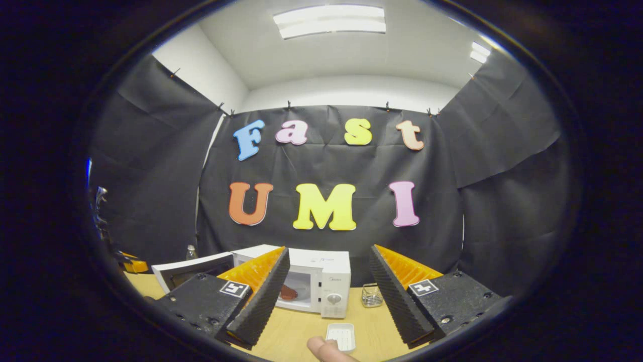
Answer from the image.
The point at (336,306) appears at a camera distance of 14.3 in.
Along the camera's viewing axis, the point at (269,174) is 38.6 in out.
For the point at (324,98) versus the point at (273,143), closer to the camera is the point at (273,143).
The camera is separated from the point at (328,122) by 44.2 in.
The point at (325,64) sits 67.9 in from the camera.
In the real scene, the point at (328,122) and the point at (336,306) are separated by 47.9 in, point to point.
